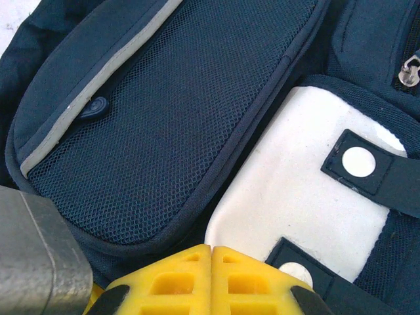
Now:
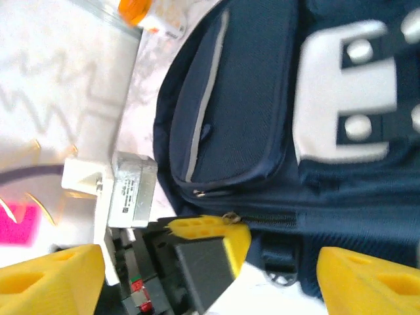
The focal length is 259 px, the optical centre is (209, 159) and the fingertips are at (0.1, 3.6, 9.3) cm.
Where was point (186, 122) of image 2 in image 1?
[75, 67]
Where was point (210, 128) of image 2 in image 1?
[105, 108]
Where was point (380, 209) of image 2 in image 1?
out of view
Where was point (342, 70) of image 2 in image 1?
[322, 172]
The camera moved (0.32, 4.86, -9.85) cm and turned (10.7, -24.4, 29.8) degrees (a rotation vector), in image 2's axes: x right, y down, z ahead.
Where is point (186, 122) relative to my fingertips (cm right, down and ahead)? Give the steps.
In image 1: (75, 67)
Lens distortion: small
Without the rotation = (75, 67) rotated by (-10.7, 24.4, -29.8) degrees = (182, 166)
Parallax in y = 166 - 122 = 44 px
Pixels from centre = 166 - 159 = 7 px
Depth = (focal length × move down - pixels from centre × move ahead) / parallax = (259 × 4.86 - 7 × (-9.85)) / 44 = (1258.74 - (-68.95)) / 44 = 1327.69 / 44 = 30.2 cm
Right of the camera = (x - centre x) × depth / focal length = (186 - 209) × 30.2 / 259 = -2.7 cm
Down from the camera = (y - centre y) × depth / focal length = (122 - 159) × 30.2 / 259 = -4.3 cm
From the fingertips = (right, down, depth) - fingertips = (-2.7, -4.3, 30.2) - (0.1, 3.6, 9.3) = (-2.8, -7.9, 20.9) cm
Between the fingers? no
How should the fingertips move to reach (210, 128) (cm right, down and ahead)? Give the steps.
In image 1: (105, 108)
Lens distortion: small
Without the rotation = (105, 108) rotated by (-10.7, 24.4, -29.8) degrees = (218, 184)
Parallax in y = 184 - 128 = 56 px
Pixels from centre = 184 - 159 = 25 px
Depth = (focal length × move down - pixels from centre × move ahead) / parallax = (259 × 4.86 - 25 × (-9.85)) / 56 = (1258.74 - (-246.25)) / 56 = 1504.99 / 56 = 26.9 cm
Right of the camera = (x - centre x) × depth / focal length = (210 - 209) × 26.9 / 259 = 0.1 cm
Down from the camera = (y - centre y) × depth / focal length = (128 - 159) × 26.9 / 259 = -3.2 cm
From the fingertips = (right, down, depth) - fingertips = (0.1, -3.2, 26.9) - (0.1, 3.6, 9.3) = (0.0, -6.8, 17.6) cm
Between the fingers? no
